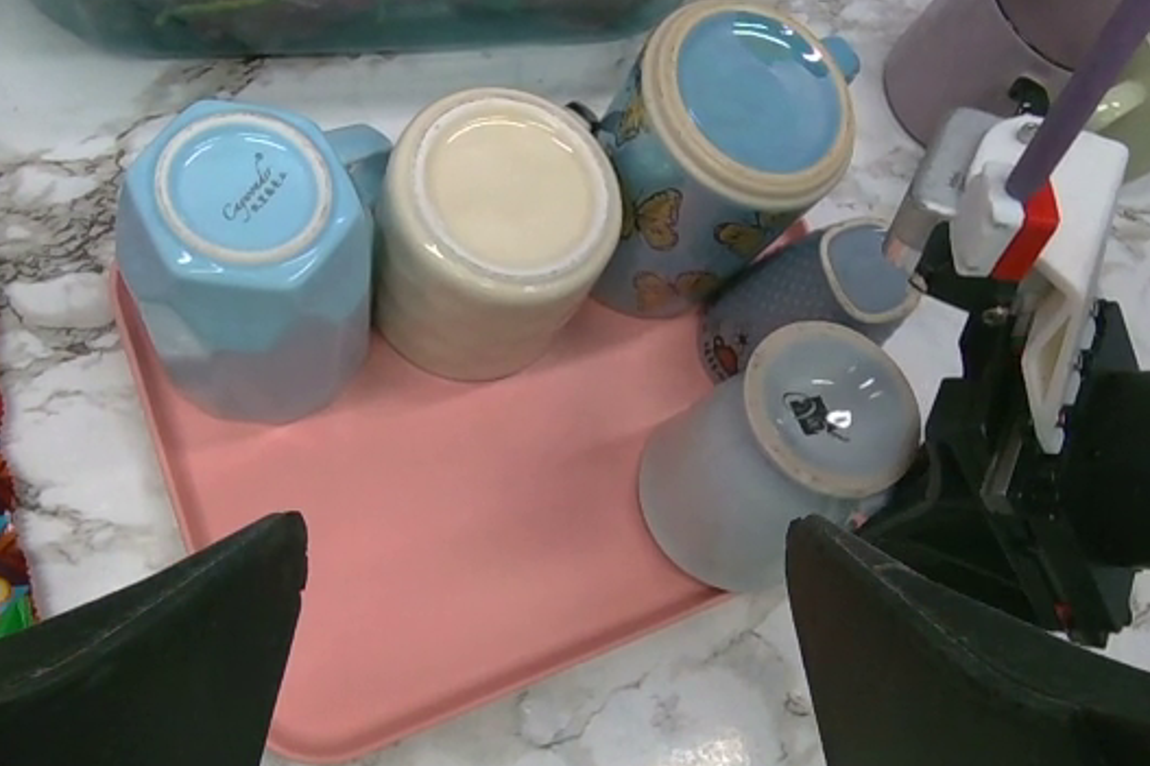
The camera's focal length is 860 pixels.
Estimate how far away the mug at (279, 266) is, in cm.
24.3
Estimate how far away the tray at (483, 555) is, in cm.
35.9
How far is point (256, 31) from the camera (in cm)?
34.8
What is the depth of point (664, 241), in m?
0.324
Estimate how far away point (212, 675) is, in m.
0.113
